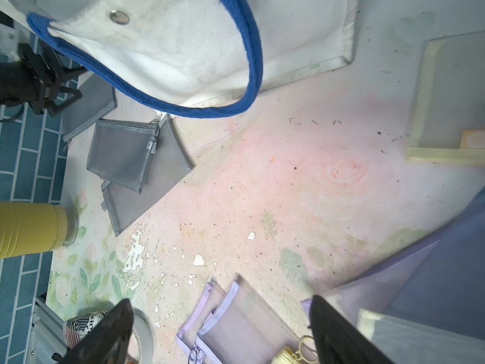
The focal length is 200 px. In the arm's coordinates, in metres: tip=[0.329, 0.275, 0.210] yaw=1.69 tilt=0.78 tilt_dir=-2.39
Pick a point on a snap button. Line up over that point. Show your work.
Snap button: pixel (117, 16)
Where the gripper would land: (294, 250)
Error right in the picture ≈ -0.070 m
Error up in the picture ≈ 0.163 m
Picture right, in the arm's axes = (cos(yaw), sin(yaw)) = (cos(1.69), sin(1.69)) = (-0.119, 0.993)
Picture up, in the arm's axes = (-sin(yaw), cos(yaw)) = (-0.993, -0.119)
Move = error right × picture right + error up × picture up = -0.070 × (-0.119, 0.993) + 0.163 × (-0.993, -0.119) = (-0.154, -0.089) m
Goal = tip + move = (0.329, 0.275) + (-0.154, -0.089) = (0.175, 0.186) m
Distance to move = √((-0.154)² + (-0.089)²) = 0.178 m
Lined up to begin with (within 0.02 m)? 0.178 ≥ 0.02, so no
